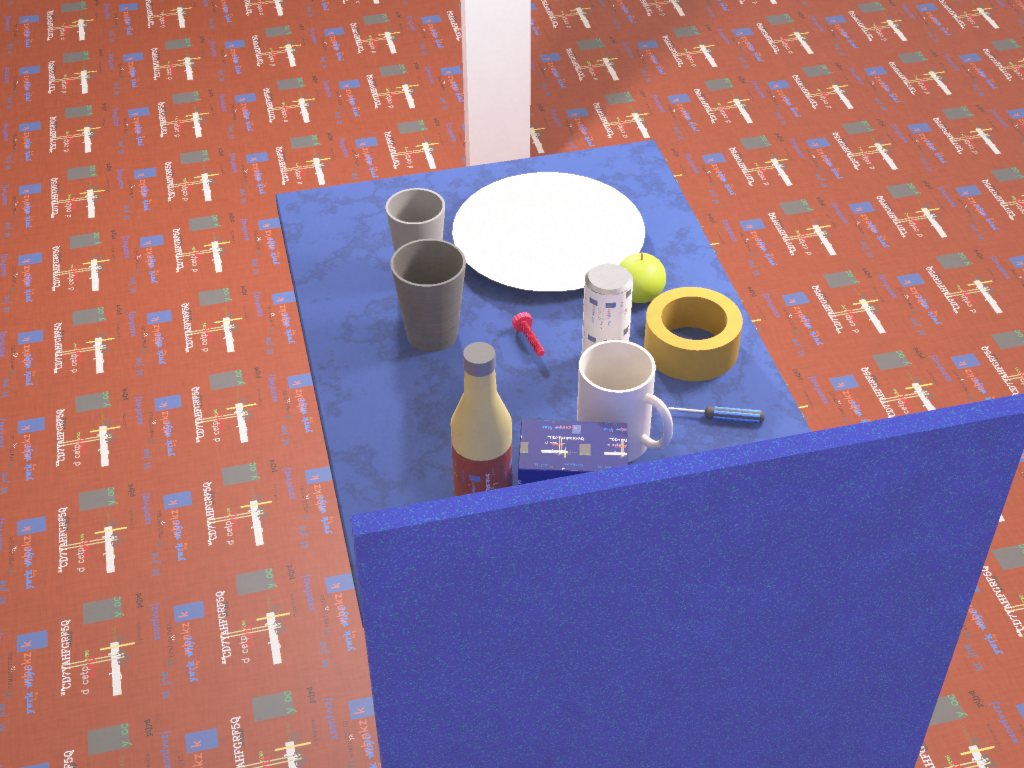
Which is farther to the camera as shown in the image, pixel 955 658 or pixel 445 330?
pixel 955 658

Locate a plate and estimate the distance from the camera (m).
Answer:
(546,230), 1.877 m

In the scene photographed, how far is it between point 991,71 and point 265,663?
7.475ft

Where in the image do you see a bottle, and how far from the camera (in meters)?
(480,427), 1.412 meters

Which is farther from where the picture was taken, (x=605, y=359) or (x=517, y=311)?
(x=517, y=311)

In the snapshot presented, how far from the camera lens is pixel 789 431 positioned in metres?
1.623

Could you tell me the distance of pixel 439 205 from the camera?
1762 mm

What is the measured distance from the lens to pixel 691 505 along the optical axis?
113.9 cm

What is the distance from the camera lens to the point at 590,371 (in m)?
1.584

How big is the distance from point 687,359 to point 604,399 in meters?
0.175

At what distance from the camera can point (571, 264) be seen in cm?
182.7

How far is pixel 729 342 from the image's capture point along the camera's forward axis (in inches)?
65.28

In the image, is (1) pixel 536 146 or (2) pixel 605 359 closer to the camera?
(2) pixel 605 359

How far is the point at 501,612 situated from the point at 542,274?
2.340ft

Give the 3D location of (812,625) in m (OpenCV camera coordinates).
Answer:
(0.265, 0.213, 1.295)

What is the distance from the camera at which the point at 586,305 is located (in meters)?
1.622

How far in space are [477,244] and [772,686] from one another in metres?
0.729

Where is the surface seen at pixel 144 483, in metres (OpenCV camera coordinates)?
(-0.641, 0.173, 2.561)

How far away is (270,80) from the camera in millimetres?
3488
